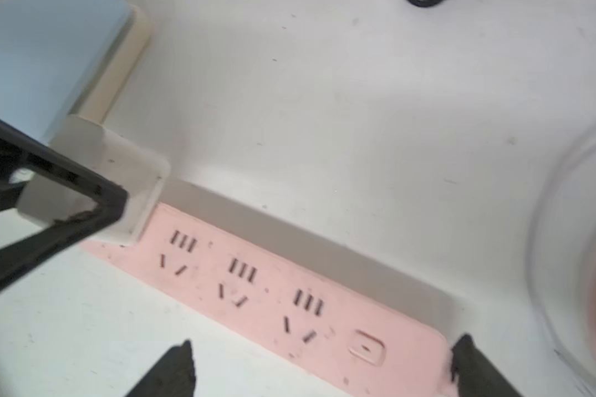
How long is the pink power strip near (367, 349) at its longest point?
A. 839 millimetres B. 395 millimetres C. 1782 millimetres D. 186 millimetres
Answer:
D
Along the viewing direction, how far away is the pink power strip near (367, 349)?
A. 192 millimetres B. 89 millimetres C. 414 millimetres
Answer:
A
